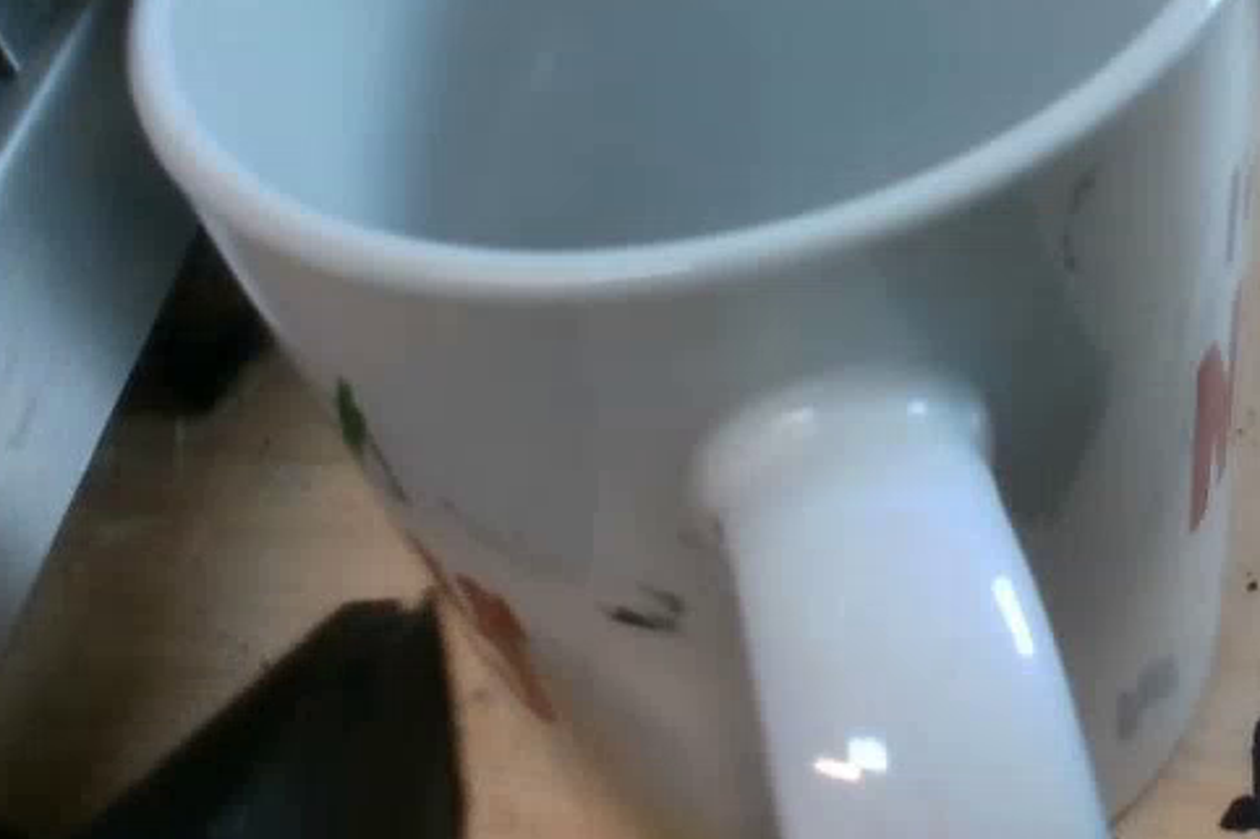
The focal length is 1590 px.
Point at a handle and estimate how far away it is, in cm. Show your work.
Pixel: (882, 670)
Edges: (760, 704), (1053, 636)
Size in pixels = √((1053 − 760)² + (704 − 636)²) = 301 px
Physical size ≈ 1.7 cm
Distance from the camera = focal length × physical size ÷ size in pixels = 1590 × 1.7 ÷ 301 = 9.0 cm
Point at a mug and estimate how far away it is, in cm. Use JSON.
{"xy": [699, 69], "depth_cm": 17.1}
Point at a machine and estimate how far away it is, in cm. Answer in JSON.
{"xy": [45, 278], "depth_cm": 18.3}
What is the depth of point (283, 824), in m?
0.090
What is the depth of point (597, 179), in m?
0.171
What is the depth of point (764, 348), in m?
0.096
